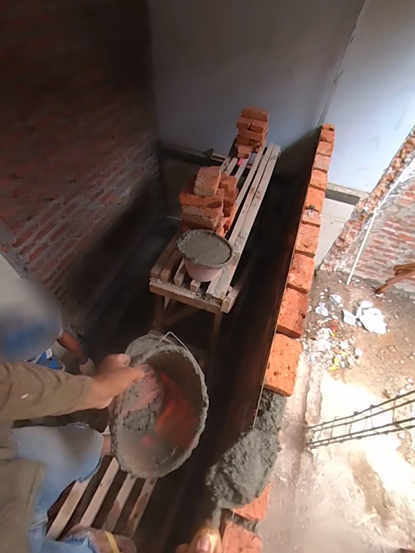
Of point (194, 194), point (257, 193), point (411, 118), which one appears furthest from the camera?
point (411, 118)

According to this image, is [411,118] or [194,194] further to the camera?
[411,118]

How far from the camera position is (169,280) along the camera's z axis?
1.27 metres

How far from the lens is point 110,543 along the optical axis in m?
0.91

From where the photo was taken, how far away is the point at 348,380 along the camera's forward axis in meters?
2.34

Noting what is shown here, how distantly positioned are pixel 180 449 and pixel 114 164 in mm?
2050

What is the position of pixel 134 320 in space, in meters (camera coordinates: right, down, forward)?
(-0.729, 0.437, 2.634)

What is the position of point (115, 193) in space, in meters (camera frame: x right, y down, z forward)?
(-0.766, -0.692, 2.206)

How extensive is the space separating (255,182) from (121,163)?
113.2cm

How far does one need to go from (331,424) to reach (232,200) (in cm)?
166.1

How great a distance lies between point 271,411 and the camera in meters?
0.86

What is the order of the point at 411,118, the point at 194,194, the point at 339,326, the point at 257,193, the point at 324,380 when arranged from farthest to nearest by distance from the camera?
the point at 339,326
the point at 324,380
the point at 411,118
the point at 257,193
the point at 194,194

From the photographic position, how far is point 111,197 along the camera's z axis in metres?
2.17

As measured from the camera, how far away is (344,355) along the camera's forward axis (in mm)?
2459

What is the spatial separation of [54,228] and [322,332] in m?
2.45

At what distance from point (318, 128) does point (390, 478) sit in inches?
106.61

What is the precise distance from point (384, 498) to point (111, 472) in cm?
197.4

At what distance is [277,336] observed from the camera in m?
0.98

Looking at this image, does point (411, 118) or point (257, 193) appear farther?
point (411, 118)

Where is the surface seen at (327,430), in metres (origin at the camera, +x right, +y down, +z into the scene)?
(0.875, 1.124, 1.933)

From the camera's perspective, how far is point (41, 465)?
0.45 metres

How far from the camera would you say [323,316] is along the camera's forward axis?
2717 millimetres

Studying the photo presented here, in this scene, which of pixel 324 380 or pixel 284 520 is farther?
pixel 324 380
